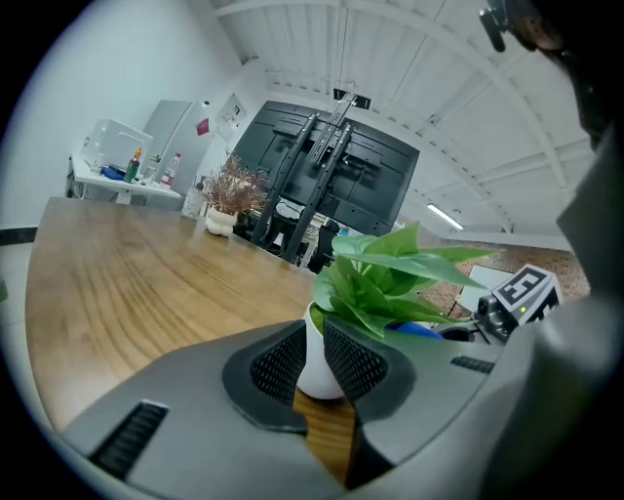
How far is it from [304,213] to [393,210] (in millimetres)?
522

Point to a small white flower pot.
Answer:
(317, 363)

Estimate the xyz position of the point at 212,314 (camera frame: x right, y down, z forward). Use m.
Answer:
(-0.136, 0.089, 0.165)

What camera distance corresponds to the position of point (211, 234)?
43.9 cm

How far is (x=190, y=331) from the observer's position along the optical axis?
0.124m

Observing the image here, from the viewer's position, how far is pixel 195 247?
0.308 metres

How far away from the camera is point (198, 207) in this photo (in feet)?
1.546

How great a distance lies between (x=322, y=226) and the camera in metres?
2.164

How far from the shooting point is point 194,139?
96.6 centimetres

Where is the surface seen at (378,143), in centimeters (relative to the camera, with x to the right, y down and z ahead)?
(40.9, -66.5, 76.4)

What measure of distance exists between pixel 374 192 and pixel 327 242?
4.653ft

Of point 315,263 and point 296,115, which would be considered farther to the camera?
point 315,263

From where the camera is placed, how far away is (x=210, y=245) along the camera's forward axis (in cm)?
36.0

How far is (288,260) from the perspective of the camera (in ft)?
2.408

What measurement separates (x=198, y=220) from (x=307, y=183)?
1.906 feet

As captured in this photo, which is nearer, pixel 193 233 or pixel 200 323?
pixel 200 323

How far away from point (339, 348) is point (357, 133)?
108.5 cm

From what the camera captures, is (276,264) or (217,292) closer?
(217,292)
